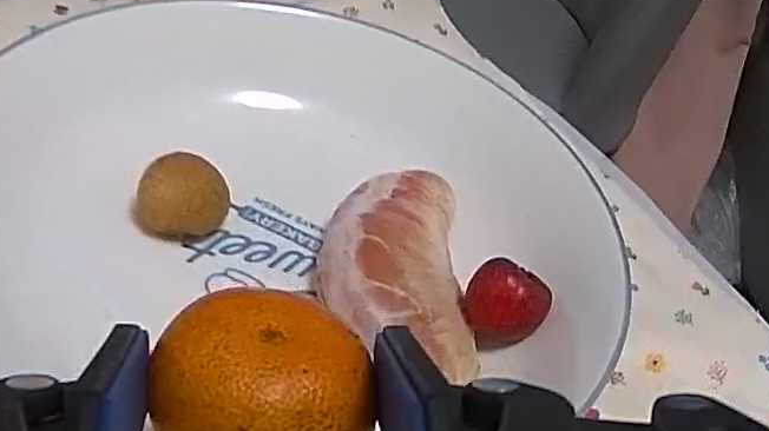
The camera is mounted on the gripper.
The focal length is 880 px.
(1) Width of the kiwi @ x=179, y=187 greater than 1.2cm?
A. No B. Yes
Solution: B. Yes
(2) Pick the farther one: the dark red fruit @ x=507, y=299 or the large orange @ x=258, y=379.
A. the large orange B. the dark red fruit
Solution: B. the dark red fruit
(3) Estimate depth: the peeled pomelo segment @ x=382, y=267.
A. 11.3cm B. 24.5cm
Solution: B. 24.5cm
